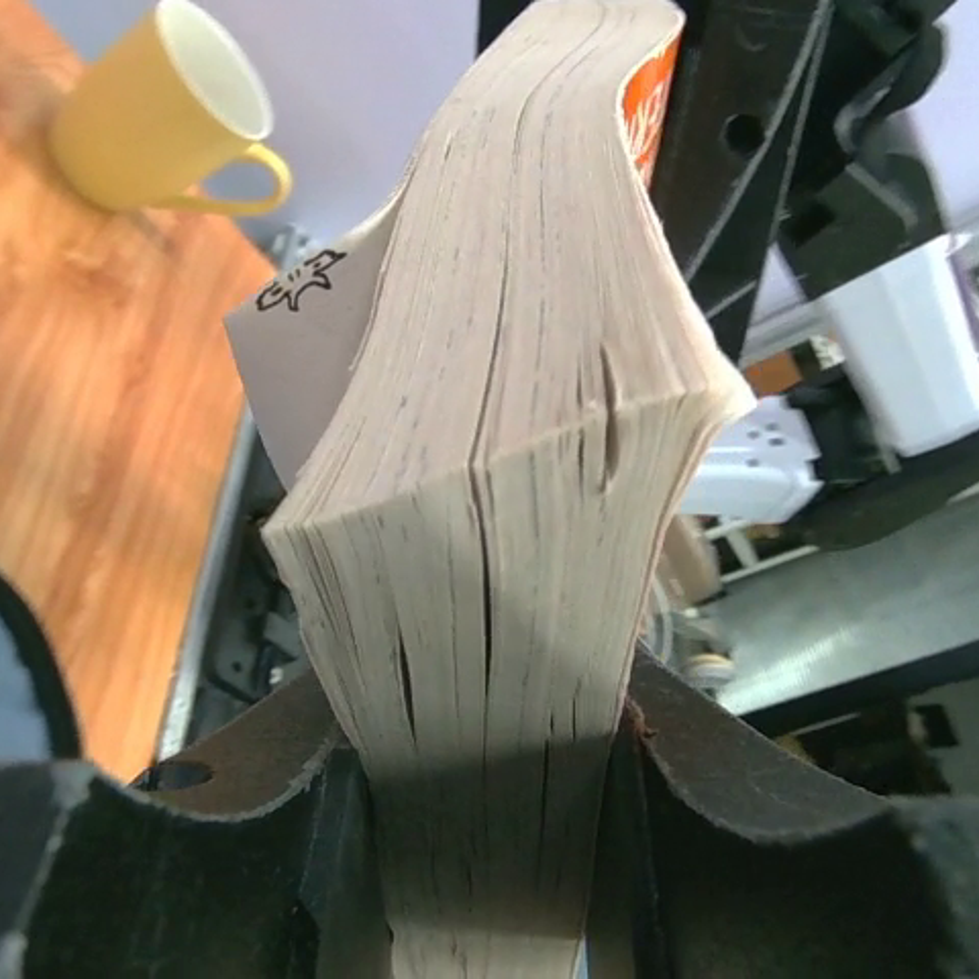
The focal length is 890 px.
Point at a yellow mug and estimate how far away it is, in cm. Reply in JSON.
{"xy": [162, 119], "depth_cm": 45.5}
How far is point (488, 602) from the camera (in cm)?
8.1
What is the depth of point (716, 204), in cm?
17.8
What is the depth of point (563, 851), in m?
0.098
